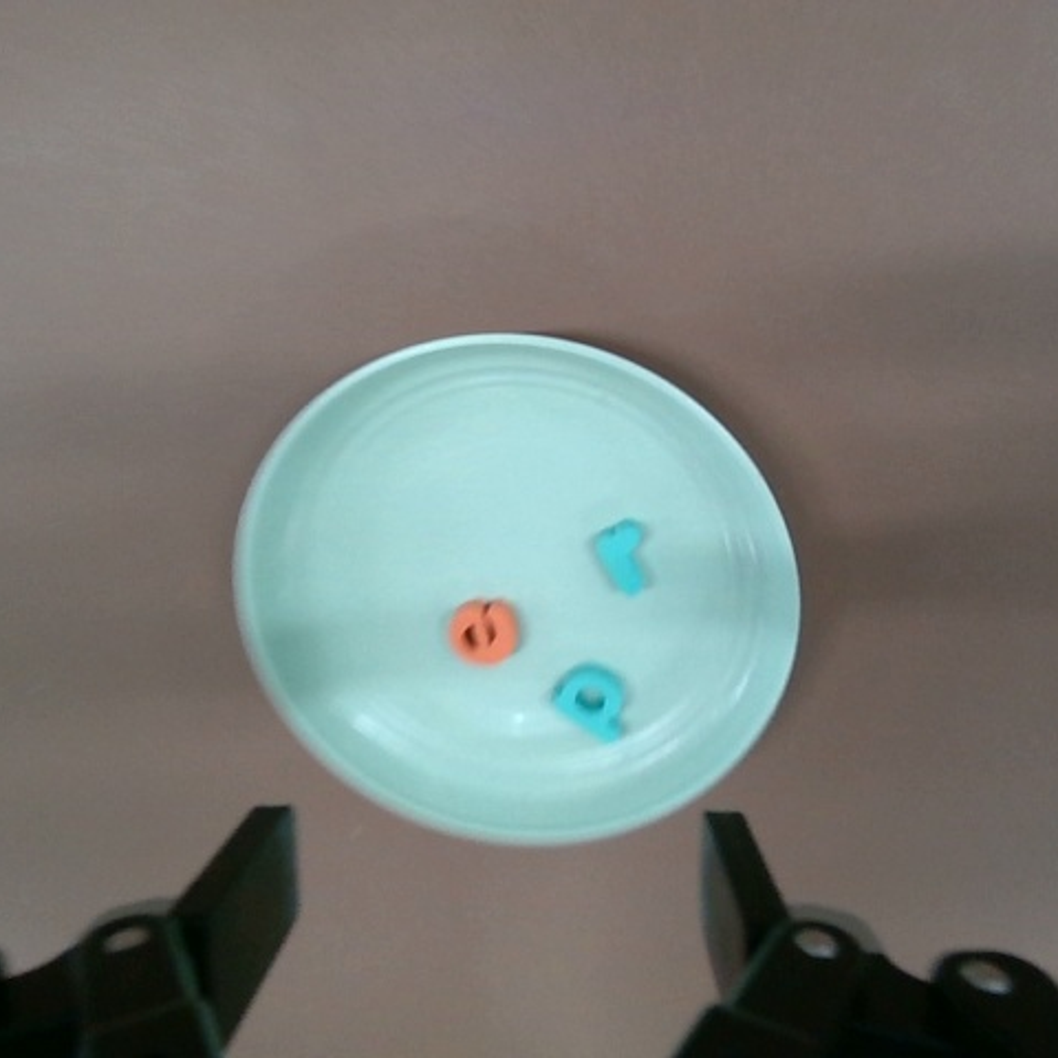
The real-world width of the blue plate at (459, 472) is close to 20cm.
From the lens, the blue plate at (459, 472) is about 30cm away.
